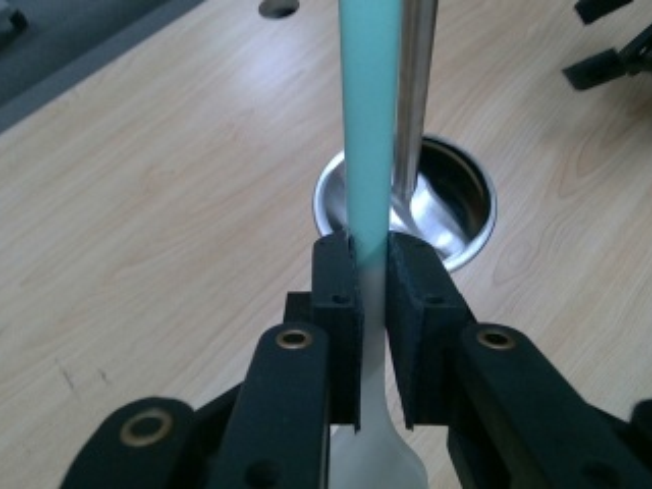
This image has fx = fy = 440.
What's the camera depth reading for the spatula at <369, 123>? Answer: about 8.4 centimetres
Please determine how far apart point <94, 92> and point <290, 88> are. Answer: about 21.6 centimetres
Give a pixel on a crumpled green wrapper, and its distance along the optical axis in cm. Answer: not in view
